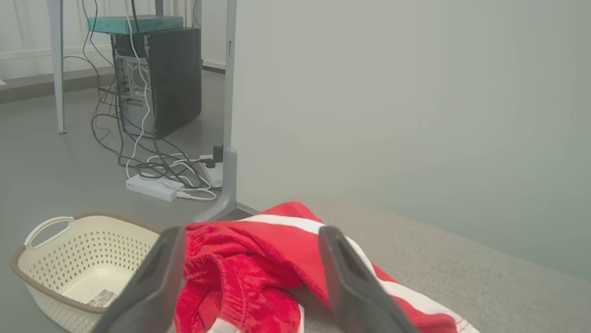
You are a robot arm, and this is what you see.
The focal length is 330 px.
the bunched cloth seen at (244, 307) range from camera = 19 centimeters.
point (326, 244) vs point (284, 90) farther = Point (284, 90).
point (387, 205) depth value = 73 centimeters.
distance from the bunched cloth seen at (244, 307) to point (306, 269) = 6 centimeters.
camera proximity point (517, 72) vs point (306, 269) = Point (306, 269).
depth reading for point (245, 278) = 22 centimeters.
sensor-to-point (56, 246) distance = 66 centimeters.
